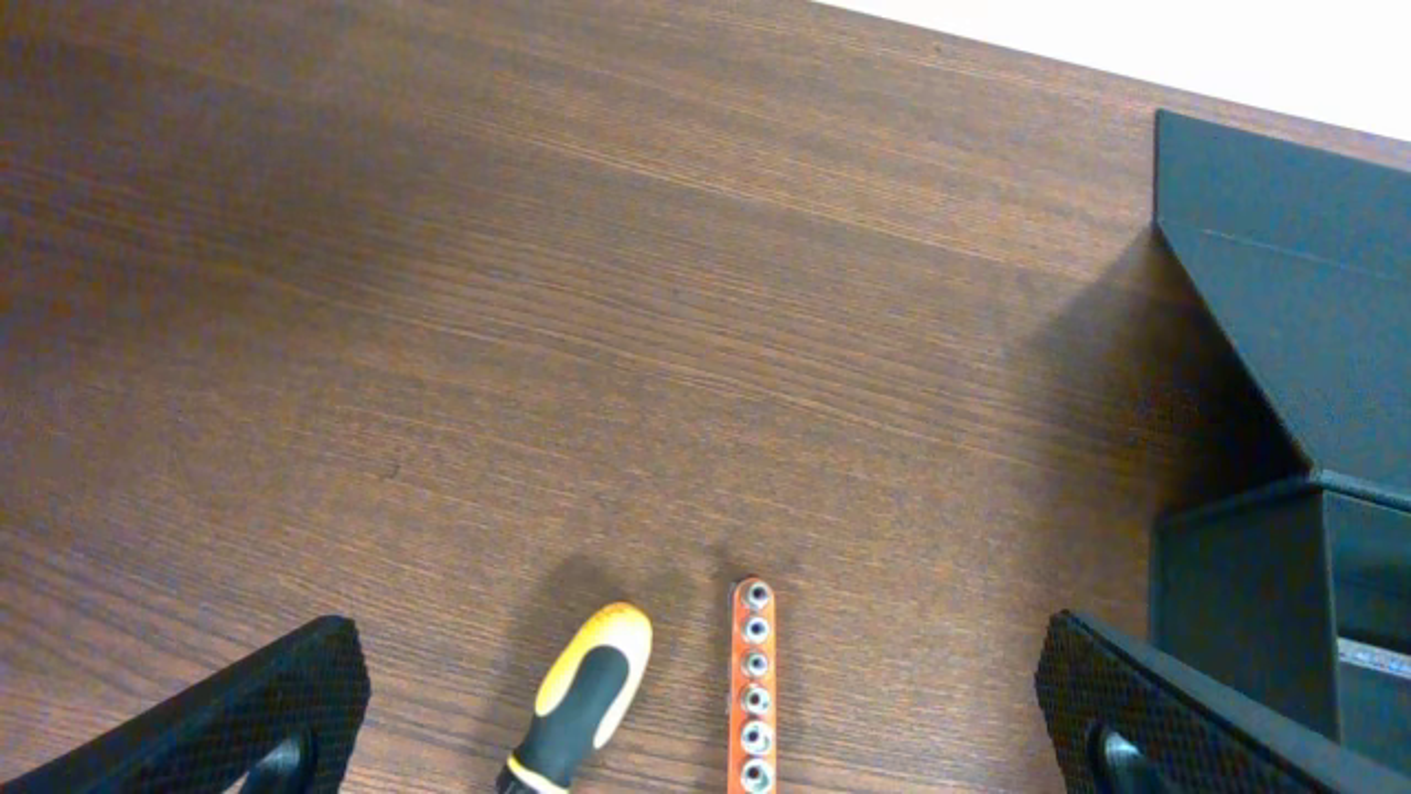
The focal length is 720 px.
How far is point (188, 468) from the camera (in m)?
0.289
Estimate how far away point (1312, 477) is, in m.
0.240
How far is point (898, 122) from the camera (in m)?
0.389
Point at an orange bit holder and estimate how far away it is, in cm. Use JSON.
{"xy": [752, 682], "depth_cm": 26.4}
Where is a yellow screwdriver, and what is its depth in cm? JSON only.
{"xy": [576, 695], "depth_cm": 24.6}
